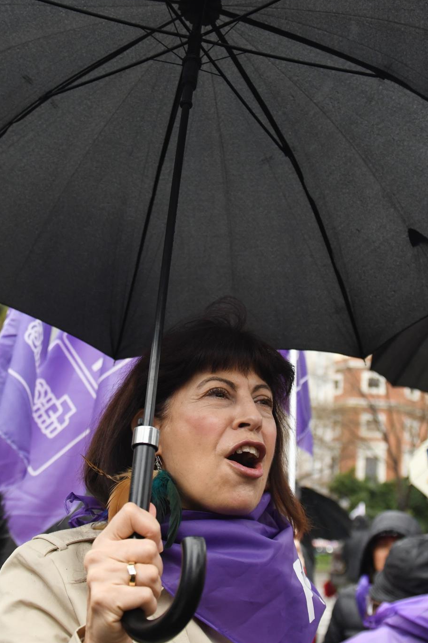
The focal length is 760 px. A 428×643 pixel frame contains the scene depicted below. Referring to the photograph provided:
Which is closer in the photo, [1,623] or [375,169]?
[1,623]

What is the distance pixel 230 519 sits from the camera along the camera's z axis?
89.5 inches

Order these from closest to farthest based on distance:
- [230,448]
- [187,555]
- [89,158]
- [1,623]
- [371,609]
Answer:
[187,555] → [1,623] → [230,448] → [89,158] → [371,609]

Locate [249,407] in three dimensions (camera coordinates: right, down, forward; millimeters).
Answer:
(110, 264, 2336)

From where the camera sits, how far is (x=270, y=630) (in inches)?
84.5

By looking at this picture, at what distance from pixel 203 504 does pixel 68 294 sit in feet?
3.28

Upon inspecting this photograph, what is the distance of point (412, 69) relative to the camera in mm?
2254

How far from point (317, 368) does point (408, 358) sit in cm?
2445

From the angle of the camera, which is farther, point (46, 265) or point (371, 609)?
point (371, 609)

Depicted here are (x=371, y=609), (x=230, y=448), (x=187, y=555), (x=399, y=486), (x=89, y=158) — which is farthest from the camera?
(x=399, y=486)

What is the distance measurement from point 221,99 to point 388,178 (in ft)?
2.07

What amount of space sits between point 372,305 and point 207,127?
881 mm

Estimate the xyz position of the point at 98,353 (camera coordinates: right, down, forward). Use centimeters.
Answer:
(-72, 20, 476)

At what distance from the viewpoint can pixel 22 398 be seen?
15.1 feet

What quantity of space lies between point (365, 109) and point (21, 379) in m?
2.94

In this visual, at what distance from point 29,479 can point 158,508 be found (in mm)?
2571

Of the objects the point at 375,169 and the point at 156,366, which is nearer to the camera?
the point at 156,366

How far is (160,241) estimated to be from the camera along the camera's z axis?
2816 millimetres

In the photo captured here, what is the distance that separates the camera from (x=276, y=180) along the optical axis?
2723 mm

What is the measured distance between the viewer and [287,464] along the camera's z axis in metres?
3.03

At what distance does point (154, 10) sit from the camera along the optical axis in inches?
90.6

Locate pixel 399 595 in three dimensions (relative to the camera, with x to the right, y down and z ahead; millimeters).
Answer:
(1131, 1668, 4639)

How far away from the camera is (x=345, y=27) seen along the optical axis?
2224 millimetres
